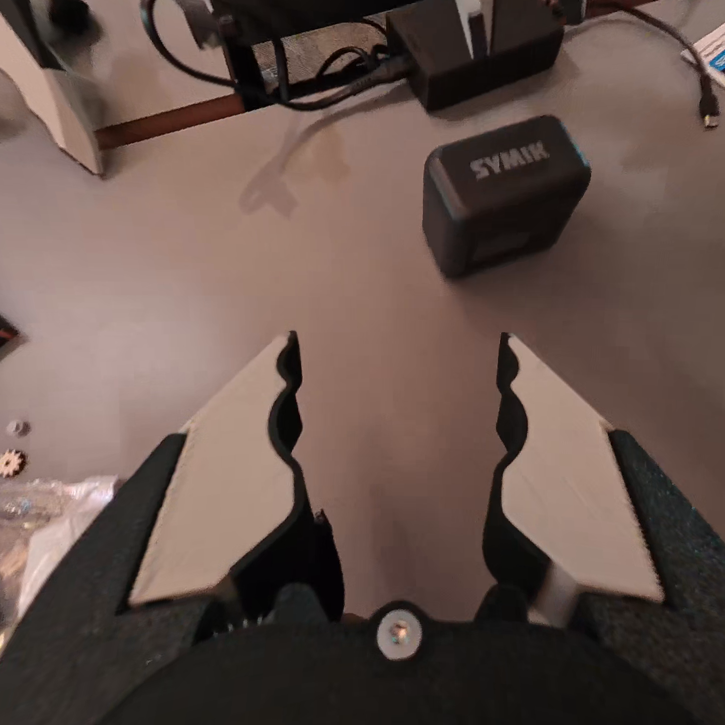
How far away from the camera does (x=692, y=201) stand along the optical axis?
23.5 cm

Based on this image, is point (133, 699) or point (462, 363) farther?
point (462, 363)

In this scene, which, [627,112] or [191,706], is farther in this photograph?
[627,112]

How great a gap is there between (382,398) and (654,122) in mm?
264

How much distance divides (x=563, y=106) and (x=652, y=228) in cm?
10.9

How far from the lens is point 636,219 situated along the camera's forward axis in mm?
236

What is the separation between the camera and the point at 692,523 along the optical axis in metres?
0.063

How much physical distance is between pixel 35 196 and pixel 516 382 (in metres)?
0.342

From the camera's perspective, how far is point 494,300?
0.761ft

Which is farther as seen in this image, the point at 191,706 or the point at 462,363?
the point at 462,363

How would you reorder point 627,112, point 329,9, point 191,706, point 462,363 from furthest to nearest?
1. point 329,9
2. point 627,112
3. point 462,363
4. point 191,706

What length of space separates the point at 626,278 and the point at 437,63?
18.1 centimetres

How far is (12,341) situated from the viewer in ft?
0.864

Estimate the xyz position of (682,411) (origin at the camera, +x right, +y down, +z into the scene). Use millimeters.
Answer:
(173, 26, 196)

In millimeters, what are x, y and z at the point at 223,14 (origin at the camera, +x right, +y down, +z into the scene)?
(-105, -273, 341)

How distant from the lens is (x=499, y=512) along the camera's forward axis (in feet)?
0.231

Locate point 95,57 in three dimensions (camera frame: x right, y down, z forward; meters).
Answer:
(-0.196, -0.229, 0.337)

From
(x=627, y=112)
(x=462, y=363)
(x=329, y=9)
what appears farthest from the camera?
(x=329, y=9)

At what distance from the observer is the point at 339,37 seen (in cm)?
34.6

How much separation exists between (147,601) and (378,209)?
9.63 inches

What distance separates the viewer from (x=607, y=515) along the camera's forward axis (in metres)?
0.066

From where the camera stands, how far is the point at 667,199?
0.238 m

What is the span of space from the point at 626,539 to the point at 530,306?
0.185m
